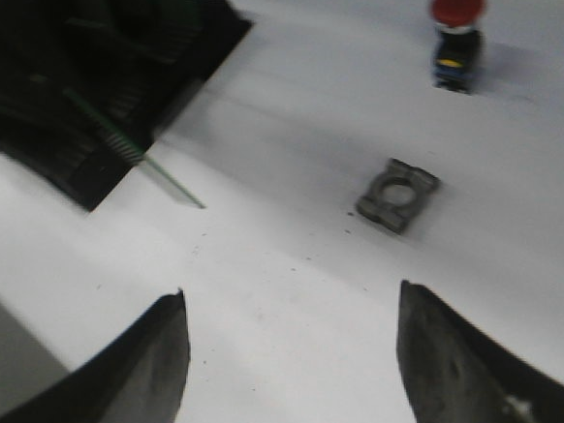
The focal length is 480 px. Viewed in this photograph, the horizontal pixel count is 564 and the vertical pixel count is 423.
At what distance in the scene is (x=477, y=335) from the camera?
0.291ft

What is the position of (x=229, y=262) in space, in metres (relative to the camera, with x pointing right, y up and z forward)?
(-0.041, -0.040, 0.374)

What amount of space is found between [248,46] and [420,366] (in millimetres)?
452

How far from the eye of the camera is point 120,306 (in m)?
0.381

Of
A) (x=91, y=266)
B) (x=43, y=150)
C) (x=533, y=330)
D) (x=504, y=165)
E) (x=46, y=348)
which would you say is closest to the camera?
(x=533, y=330)

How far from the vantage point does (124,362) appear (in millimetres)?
83

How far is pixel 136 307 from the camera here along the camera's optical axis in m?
0.376

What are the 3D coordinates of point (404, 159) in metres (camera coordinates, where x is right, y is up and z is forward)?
(0.097, 0.042, 0.379)

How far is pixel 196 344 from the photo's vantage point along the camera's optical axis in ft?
1.138

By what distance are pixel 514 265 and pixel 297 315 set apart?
14.7 cm

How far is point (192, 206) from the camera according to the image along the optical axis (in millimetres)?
412

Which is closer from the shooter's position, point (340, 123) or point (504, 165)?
point (504, 165)

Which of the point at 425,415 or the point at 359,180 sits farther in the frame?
the point at 359,180

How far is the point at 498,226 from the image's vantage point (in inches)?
13.04

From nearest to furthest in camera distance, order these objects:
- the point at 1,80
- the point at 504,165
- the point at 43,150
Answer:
the point at 1,80 < the point at 504,165 < the point at 43,150

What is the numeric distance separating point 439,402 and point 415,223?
0.267 metres

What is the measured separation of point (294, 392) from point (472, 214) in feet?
0.569

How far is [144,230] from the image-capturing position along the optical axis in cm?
41.3

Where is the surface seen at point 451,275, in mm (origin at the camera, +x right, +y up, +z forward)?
(114, -43, 324)

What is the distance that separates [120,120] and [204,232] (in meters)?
0.141

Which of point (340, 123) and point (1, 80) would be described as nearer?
point (1, 80)

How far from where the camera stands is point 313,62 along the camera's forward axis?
18.16 inches

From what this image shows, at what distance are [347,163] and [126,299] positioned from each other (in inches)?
8.20
